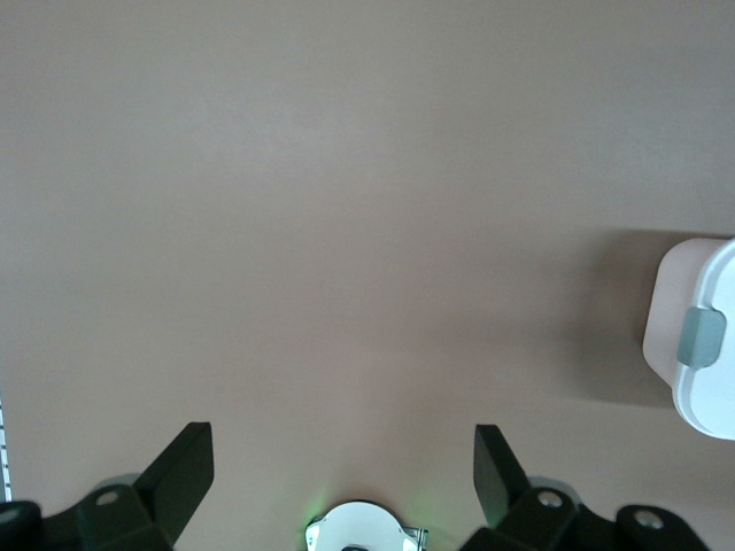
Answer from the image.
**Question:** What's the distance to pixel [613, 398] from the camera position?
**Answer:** About 66.3 centimetres.

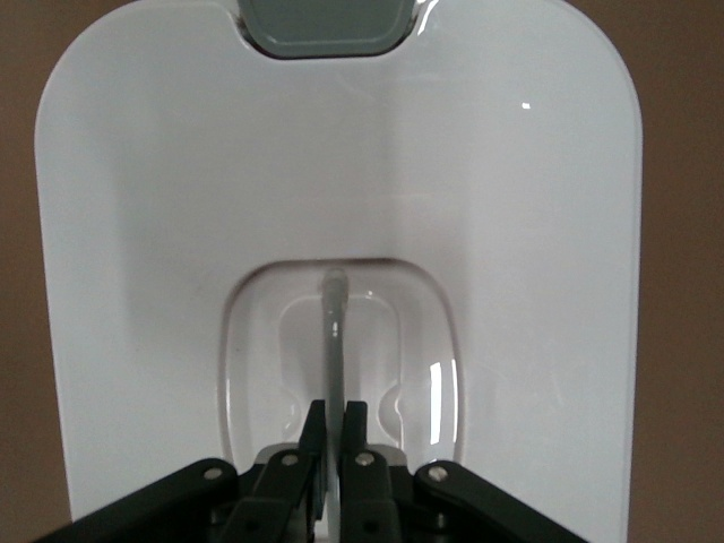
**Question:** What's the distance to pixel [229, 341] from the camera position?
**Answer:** About 17.9 centimetres.

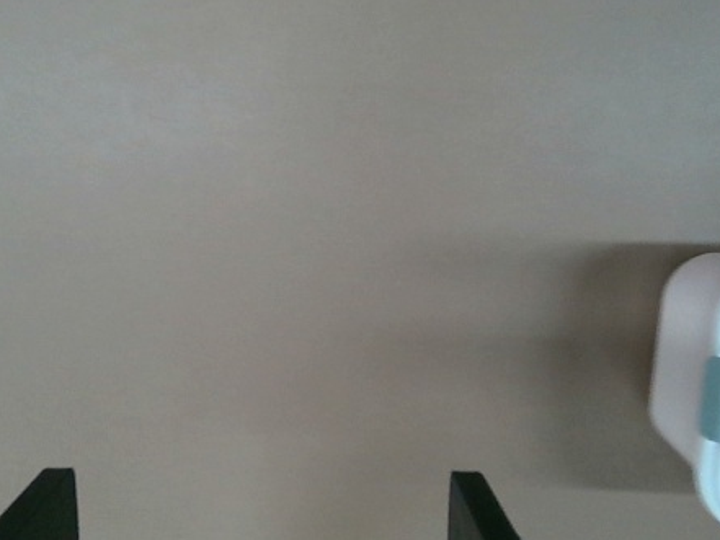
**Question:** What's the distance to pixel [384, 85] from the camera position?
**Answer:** About 60.6 centimetres.

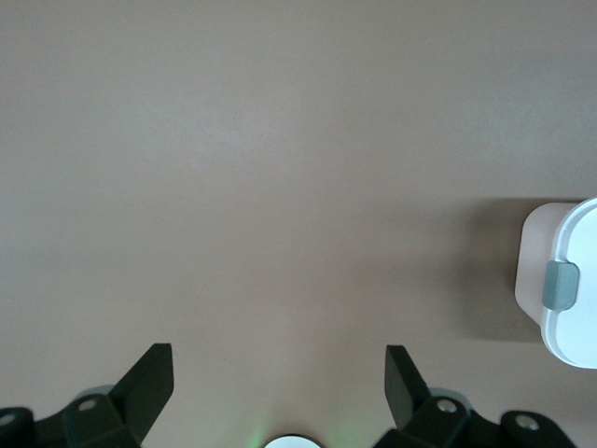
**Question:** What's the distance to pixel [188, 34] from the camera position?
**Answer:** About 60.1 centimetres.

